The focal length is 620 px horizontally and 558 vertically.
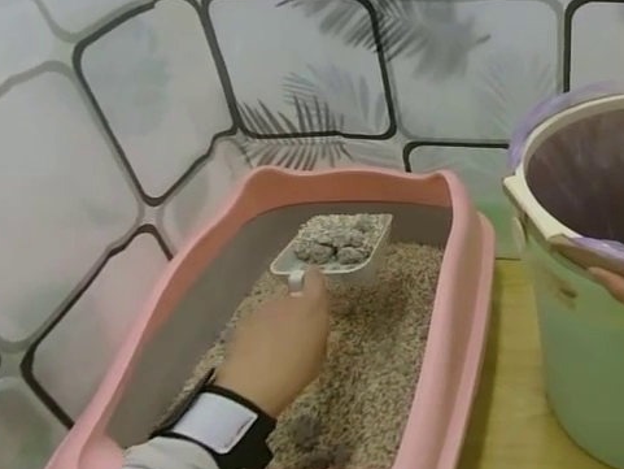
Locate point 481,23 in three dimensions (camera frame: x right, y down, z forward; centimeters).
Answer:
(16.2, -23.3, 58.9)

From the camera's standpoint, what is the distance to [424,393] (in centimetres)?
53.0

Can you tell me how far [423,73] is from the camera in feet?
2.150

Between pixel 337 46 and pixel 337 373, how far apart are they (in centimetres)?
38.5

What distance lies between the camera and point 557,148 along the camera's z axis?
494 millimetres

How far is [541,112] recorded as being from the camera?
1.584ft

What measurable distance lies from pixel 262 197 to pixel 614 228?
1.307ft

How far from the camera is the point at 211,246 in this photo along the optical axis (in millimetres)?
749

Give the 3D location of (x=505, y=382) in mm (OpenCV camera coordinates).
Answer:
(198, 174, 648)

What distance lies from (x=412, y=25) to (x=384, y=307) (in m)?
0.360

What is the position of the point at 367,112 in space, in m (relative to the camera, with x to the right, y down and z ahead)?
(0.059, -0.155, 0.720)

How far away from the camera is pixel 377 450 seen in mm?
615

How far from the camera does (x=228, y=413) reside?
44.8cm

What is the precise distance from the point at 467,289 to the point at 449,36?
0.942 feet

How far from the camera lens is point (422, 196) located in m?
0.721

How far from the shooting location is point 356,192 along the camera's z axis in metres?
0.741

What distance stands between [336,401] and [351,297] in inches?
5.52
